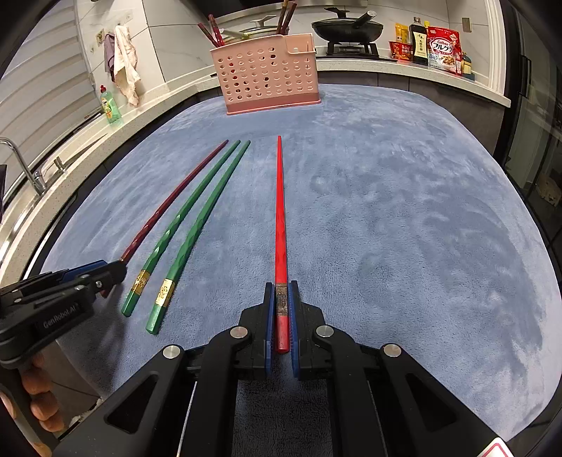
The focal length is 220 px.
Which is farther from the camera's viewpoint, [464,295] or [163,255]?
[163,255]

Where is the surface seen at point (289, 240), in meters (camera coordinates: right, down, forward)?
(0.005, 0.003, 0.149)

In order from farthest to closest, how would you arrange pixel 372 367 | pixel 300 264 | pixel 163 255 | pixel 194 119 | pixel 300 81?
pixel 194 119 → pixel 300 81 → pixel 163 255 → pixel 300 264 → pixel 372 367

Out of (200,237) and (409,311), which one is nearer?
(409,311)

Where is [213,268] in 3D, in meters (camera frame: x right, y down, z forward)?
(-0.047, 0.022, 0.142)

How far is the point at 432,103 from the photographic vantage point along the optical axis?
33.8cm

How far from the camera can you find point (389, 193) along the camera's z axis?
0.165 meters

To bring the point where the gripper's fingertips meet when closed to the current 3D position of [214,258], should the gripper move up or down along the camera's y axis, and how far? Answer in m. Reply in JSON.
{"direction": "up", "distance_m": 0.021}

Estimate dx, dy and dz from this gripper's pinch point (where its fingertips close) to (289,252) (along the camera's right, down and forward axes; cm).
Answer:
(0.4, -2.6, 1.3)

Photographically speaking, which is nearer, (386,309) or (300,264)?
(386,309)

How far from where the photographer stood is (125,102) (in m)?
0.685

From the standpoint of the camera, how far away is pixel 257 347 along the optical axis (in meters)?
0.069

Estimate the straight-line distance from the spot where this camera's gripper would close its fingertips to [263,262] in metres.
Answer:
0.026

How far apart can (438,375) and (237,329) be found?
106mm

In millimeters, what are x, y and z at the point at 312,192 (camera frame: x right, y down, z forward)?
(25, -36, 178)

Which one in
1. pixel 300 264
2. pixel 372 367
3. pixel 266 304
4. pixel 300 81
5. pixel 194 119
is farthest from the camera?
pixel 194 119

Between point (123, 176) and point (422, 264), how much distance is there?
0.415 metres

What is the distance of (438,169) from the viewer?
0.588ft

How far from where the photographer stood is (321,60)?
53.6cm

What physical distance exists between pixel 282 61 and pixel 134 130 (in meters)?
0.421

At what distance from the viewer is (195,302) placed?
0.416ft

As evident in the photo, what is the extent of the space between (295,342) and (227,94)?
42.1 cm

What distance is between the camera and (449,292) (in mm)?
103

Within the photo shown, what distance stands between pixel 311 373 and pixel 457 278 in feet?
0.380

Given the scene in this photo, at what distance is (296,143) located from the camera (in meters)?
0.239

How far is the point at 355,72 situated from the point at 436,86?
31.1cm

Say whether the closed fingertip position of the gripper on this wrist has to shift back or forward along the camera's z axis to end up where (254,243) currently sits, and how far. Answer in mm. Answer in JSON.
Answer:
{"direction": "forward", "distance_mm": 22}
